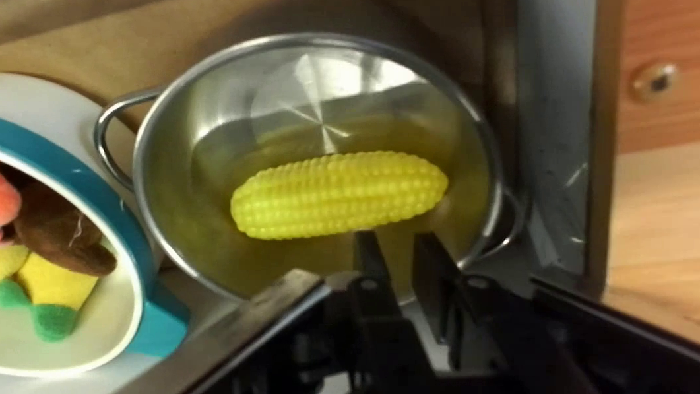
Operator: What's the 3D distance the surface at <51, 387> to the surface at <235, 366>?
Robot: Looks like 6 inches.
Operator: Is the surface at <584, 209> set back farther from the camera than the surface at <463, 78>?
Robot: No.
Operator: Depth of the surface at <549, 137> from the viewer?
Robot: It's 6 inches away.
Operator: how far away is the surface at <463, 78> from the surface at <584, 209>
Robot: Just about 3 inches.
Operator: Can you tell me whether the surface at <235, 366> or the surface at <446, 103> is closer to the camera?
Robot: The surface at <235, 366> is nearer the lens.
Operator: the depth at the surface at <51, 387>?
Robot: It's 8 inches away.
